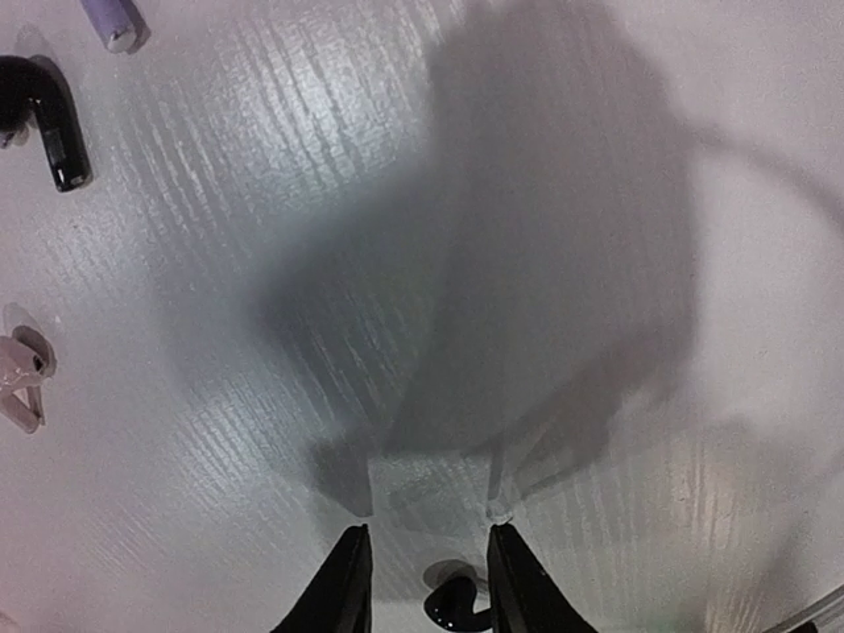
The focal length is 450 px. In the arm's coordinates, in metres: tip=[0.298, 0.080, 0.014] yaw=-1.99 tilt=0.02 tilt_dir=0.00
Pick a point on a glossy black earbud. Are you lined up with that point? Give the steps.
Glossy black earbud: pixel (450, 605)
Spot straight below the gripper: (429, 511)
Error right in the image ≈ 0.006 m
Error up in the image ≈ -0.032 m
Image right, in the arm's axes = (cos(yaw), sin(yaw)) = (cos(-1.99), sin(-1.99)) = (-0.407, -0.913)
Image up, in the arm's axes = (-sin(yaw), cos(yaw)) = (0.913, -0.407)
Move = error right × image right + error up × image up = 0.006 × (-0.407, -0.913) + (-0.032) × (0.913, -0.407) = (-0.032, 0.008) m
Goal = tip + move = (0.298, 0.080) + (-0.032, 0.008) = (0.266, 0.088) m
Distance to move = √((-0.032)² + 0.008²) = 0.033 m
Lined up (within 0.02 m)? 0.033 ≥ 0.02, so no
